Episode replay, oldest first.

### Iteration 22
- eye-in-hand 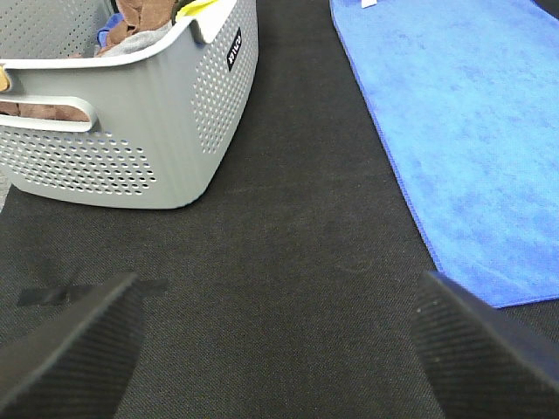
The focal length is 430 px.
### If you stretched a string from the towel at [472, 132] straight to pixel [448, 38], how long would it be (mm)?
194

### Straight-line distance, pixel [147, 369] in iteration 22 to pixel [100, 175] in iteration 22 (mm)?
179

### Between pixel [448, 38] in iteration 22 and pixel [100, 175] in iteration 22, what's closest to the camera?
pixel [100, 175] in iteration 22


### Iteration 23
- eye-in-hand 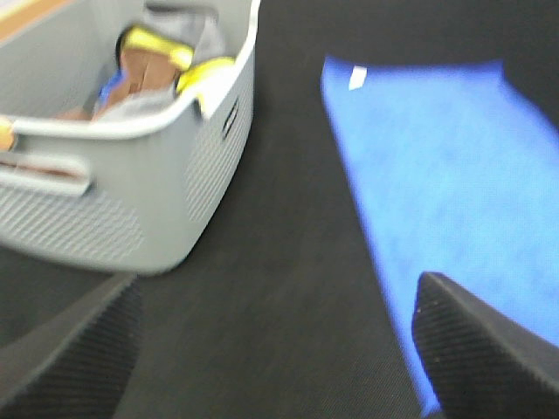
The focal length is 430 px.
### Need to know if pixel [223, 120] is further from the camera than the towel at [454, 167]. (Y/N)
N


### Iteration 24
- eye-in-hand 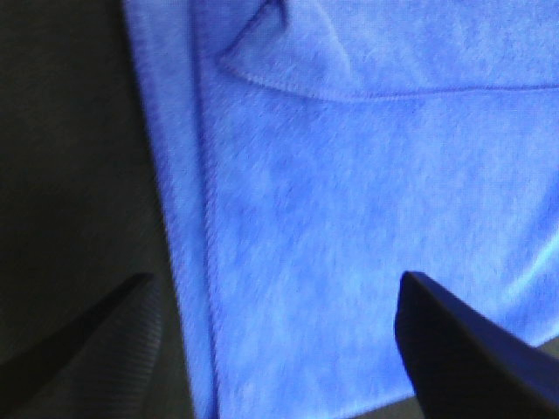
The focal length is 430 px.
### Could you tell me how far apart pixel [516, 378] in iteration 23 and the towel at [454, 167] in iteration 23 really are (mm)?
562

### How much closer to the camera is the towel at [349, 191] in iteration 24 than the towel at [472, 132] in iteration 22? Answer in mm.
297

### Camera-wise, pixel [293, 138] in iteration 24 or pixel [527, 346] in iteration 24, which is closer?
pixel [527, 346] in iteration 24

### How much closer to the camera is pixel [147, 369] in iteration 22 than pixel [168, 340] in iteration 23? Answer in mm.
55

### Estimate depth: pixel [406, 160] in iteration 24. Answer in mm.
216

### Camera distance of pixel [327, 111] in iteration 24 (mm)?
194

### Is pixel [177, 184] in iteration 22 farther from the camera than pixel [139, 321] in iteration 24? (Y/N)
Y

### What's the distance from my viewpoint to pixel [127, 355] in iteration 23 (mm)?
110

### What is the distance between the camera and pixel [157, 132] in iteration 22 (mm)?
361

